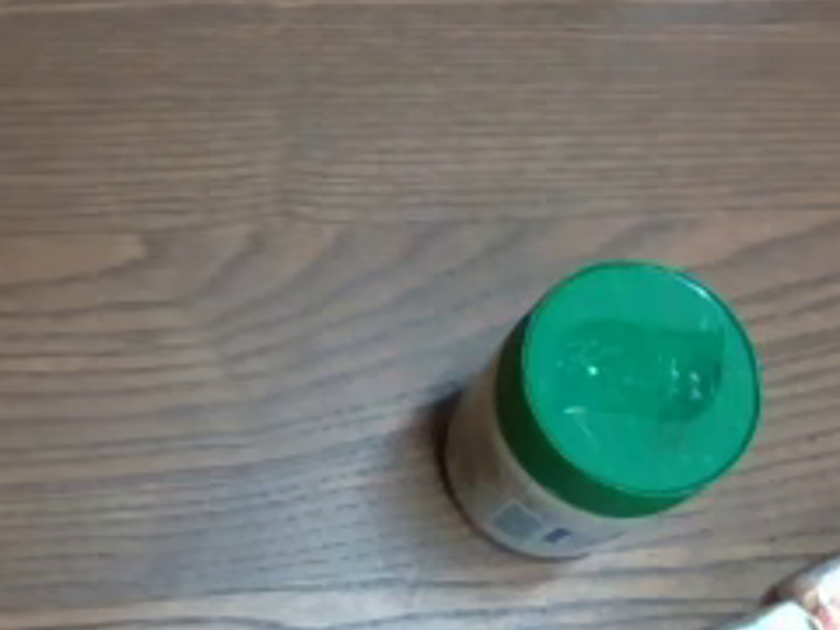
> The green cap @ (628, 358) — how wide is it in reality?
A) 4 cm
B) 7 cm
B
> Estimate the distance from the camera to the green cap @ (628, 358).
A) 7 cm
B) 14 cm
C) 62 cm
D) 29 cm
D
